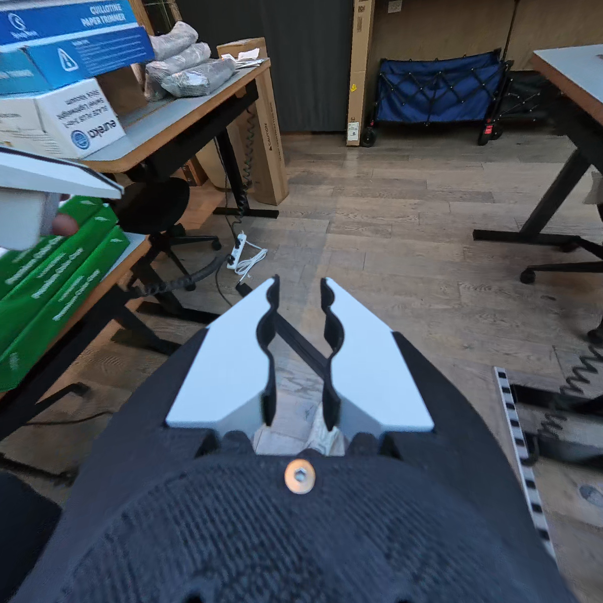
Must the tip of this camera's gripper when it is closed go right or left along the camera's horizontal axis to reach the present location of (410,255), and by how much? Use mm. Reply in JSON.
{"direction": "right", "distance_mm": 690}

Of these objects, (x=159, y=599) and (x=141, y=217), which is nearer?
(x=159, y=599)

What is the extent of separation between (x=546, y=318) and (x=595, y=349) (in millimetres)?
205

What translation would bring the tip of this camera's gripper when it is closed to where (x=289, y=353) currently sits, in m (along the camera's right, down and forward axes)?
(-0.062, 0.273, 1.115)

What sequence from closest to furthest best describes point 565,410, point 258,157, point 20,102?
point 20,102 < point 565,410 < point 258,157

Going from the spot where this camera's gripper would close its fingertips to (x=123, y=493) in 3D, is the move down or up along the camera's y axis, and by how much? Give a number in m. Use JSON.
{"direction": "down", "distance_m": 0.053}

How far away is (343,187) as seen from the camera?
2.196 meters

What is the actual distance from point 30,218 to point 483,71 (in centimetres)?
308.6

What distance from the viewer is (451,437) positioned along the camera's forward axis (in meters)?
0.060

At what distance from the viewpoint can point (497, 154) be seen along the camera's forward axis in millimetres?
2274

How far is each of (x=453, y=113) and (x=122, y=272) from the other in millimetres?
2948

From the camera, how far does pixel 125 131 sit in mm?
786

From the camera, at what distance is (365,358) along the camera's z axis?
0.268ft

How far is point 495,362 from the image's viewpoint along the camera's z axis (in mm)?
1133

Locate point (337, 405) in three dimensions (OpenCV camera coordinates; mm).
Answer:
(10, 29, 72)

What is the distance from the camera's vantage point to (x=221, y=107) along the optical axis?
1.117m

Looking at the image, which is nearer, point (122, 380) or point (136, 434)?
point (136, 434)

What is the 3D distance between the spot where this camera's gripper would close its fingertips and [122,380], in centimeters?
148.2

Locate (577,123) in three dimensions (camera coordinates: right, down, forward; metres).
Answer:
(0.869, -0.561, 0.796)

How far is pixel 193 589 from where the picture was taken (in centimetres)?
3.7

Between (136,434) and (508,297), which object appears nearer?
(136,434)

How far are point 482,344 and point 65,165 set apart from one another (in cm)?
146.8

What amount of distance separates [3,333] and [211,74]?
1.094 meters

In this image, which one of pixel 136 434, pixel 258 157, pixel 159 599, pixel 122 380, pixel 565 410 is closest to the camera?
pixel 159 599

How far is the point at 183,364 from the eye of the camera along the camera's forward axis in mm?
79

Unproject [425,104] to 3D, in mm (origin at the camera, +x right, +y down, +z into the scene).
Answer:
(1129, -1788, 2299)

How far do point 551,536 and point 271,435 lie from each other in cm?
95.0
